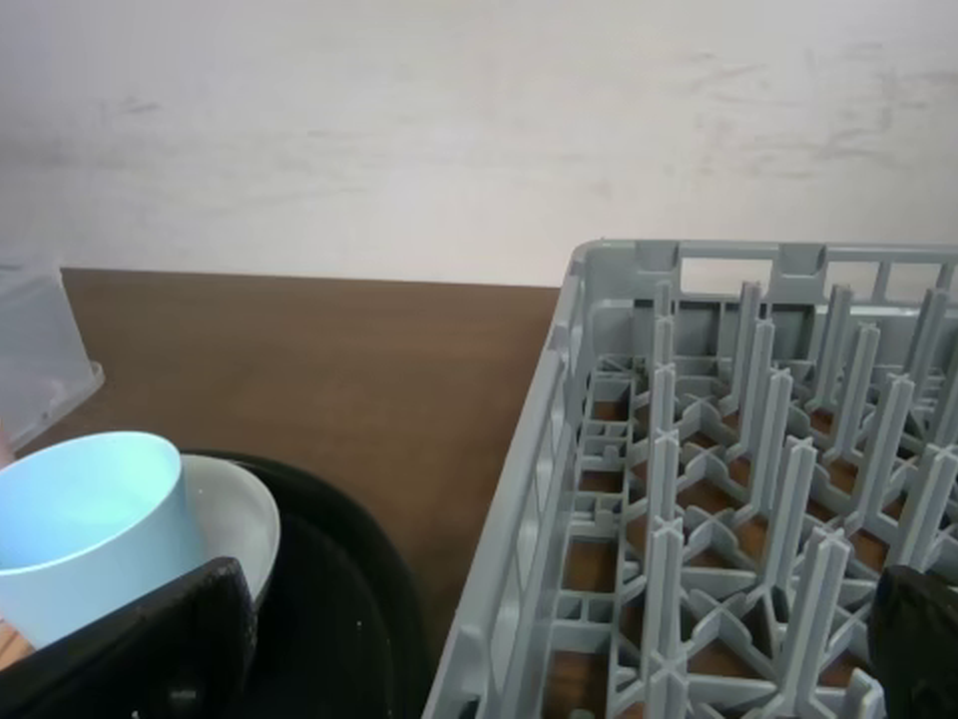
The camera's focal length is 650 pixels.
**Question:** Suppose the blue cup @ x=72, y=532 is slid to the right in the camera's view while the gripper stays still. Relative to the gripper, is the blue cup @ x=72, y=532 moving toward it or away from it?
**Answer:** toward it

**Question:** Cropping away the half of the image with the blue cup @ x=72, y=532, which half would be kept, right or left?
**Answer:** right

